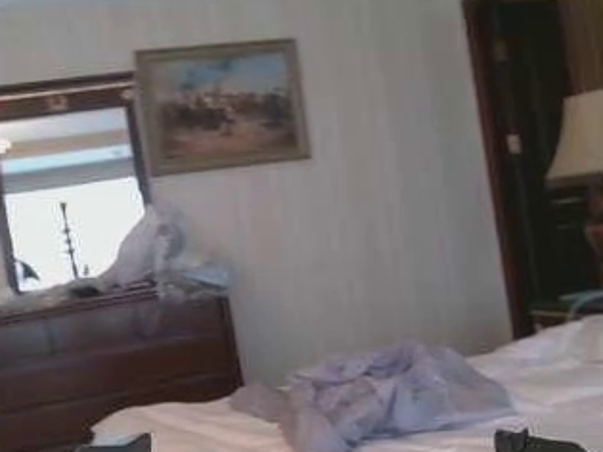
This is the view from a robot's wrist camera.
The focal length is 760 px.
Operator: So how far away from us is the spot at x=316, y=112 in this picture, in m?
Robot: 3.881 m.
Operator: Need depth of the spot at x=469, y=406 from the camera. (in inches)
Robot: 49.8 in.
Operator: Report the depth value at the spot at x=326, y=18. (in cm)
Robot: 392.5 cm.
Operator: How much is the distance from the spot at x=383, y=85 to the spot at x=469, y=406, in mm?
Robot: 2909 mm.
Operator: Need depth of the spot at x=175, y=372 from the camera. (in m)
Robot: 3.137 m.
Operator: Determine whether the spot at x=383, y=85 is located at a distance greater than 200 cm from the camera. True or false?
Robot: True.
